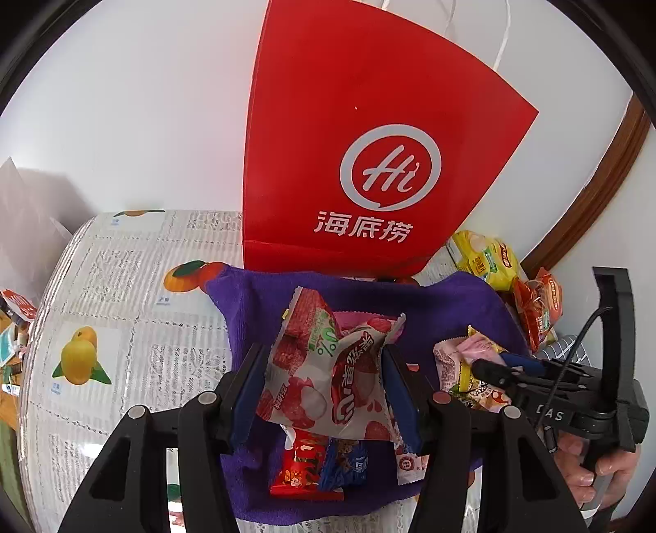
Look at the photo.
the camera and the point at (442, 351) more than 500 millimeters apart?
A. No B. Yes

A.

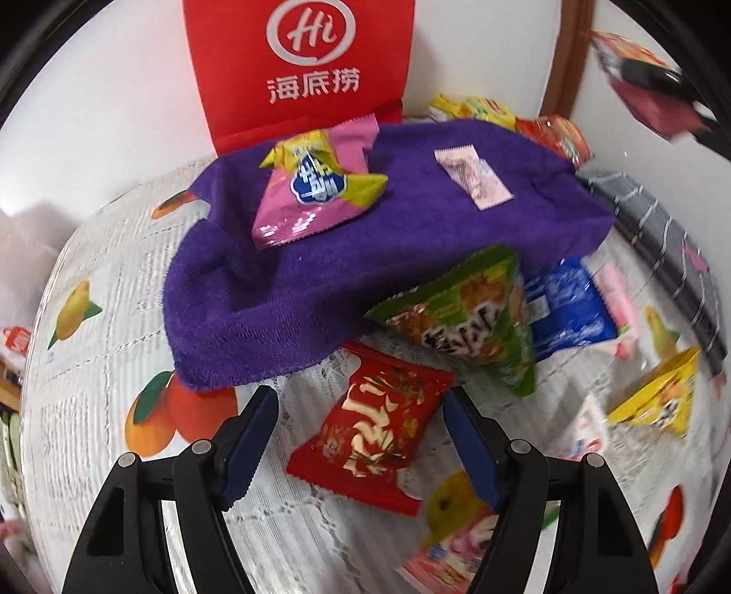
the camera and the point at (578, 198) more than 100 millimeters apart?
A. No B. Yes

B.

